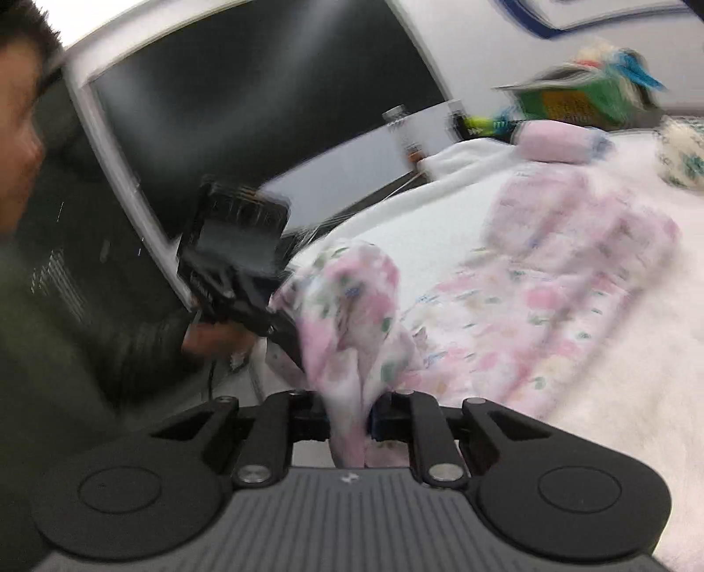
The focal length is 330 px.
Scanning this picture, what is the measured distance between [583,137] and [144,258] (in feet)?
7.312

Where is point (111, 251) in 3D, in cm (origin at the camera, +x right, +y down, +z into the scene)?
(-155.8, -31.9, 171.5)

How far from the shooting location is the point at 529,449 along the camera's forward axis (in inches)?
2.35

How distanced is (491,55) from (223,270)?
2954 mm

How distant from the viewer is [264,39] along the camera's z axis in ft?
5.467

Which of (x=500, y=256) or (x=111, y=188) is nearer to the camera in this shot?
(x=500, y=256)

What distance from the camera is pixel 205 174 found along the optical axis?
5.856 feet

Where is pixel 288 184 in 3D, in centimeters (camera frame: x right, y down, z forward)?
(-40.0, -74.0, 199.2)

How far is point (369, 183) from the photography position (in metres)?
2.190

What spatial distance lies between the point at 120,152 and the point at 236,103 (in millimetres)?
813

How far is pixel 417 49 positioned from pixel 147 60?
2044 mm

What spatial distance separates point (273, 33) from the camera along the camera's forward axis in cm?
167.3

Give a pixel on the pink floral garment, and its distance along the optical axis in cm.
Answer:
[549, 308], 17.5 cm

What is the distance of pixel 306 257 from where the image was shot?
0.591 meters

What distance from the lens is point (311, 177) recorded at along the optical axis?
2037 millimetres

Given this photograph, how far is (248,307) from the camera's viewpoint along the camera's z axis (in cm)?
19.5

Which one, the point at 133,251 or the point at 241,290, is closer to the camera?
the point at 241,290

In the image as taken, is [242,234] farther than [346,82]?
No
